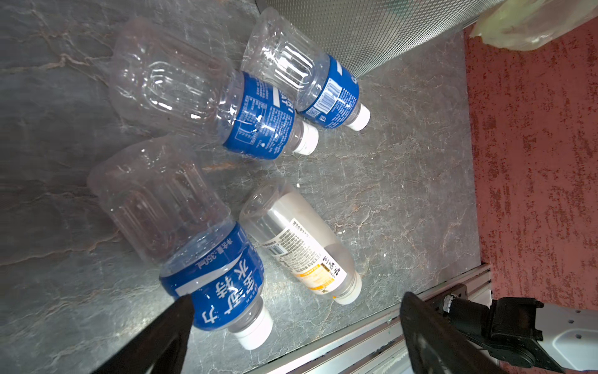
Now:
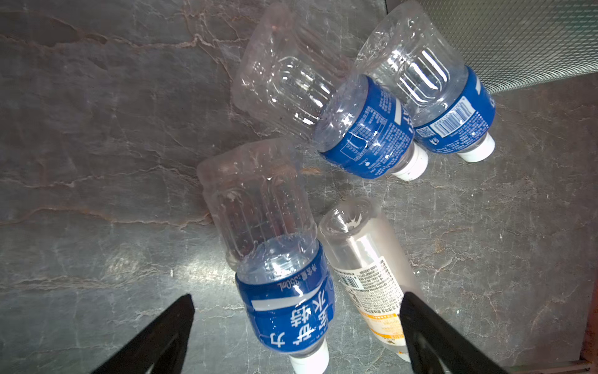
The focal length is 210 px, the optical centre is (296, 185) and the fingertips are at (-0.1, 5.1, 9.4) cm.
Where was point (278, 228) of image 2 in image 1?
[184, 215]
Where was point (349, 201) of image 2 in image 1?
[266, 185]
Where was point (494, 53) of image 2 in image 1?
[347, 42]
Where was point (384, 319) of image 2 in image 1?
[312, 272]
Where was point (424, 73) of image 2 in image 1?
[293, 64]
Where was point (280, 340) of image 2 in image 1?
[212, 316]
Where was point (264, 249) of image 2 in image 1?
[174, 237]
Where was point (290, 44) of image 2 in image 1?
[156, 51]
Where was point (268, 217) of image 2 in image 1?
[172, 207]
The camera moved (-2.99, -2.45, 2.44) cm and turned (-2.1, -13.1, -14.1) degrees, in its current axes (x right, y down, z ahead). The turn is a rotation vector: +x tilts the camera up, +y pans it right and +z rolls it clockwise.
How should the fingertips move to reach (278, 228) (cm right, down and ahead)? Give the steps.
Same point in image 1: (184, 215)
Lens distortion: small
Without the rotation = (184, 215) rotated by (2.1, 13.1, 14.1) degrees = (237, 185)
Parallax in y = 185 - 228 = -43 px
Pixels from centre = 185 - 185 = 0 px
Depth = (focal length · move down - pixels from centre · move ahead) / parallax = (210 · (-2.45) - 0 · 2.44) / (-43) = (-514.5 - 0) / (-43) = -514.5 / (-43) = 12.0 cm
Right of the camera ≈ -1.0 cm
Down from the camera ≈ 2.3 cm
From the fingertips = (right, down, depth) - fingertips = (-1.0, 2.3, 12.0) - (-0.1, 5.1, 9.4) = (-0.9, -2.8, 2.6) cm
Between the fingers? no
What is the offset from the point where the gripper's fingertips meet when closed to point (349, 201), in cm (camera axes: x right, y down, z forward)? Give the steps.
Same point in image 1: (266, 185)
Lens distortion: small
Without the rotation = (266, 185) rotated by (2.1, 13.1, 14.1) degrees = (316, 176)
Parallax in x = 316 - 349 = -33 px
Pixels from centre = 316 - 296 = 20 px
Depth = (focal length · move right - pixels from centre · move ahead) / parallax = (210 · (-2.99) - 20 · 2.44) / (-33) = (-627.9 - 48.8) / (-33) = -676.7 / (-33) = 20.5 cm
Right of the camera = (x - centre x) · depth / focal length = (349 - 296) · 20.5 / 210 = 5.2 cm
Down from the camera = (y - centre y) · depth / focal length = (201 - 185) · 20.5 / 210 = 1.6 cm
From the fingertips = (right, down, depth) - fingertips = (5.2, 1.6, 20.5) - (-0.1, 5.1, 9.4) = (5.3, -3.5, 11.1) cm
Between the fingers? no
